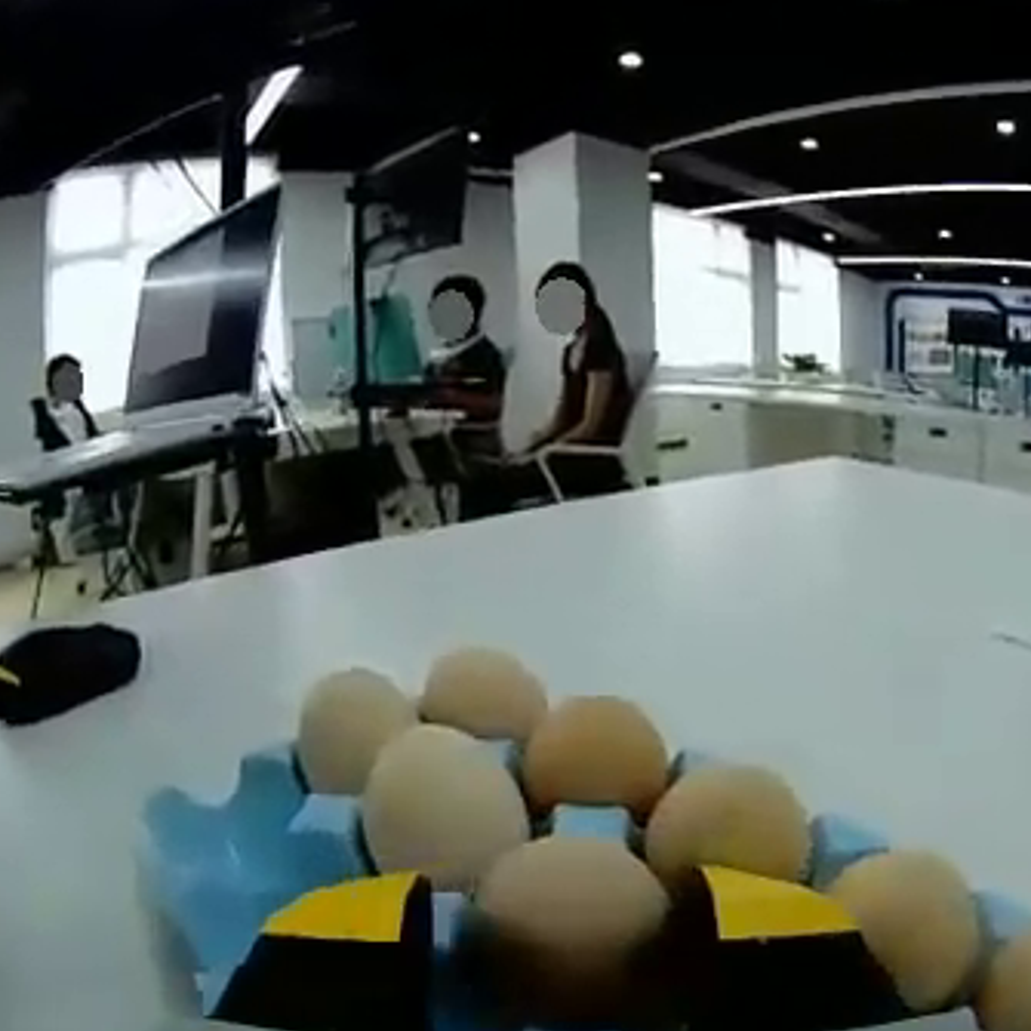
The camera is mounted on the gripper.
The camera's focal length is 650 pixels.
- breadth of the brown egg at column 592, row 749 (cm): 3.6
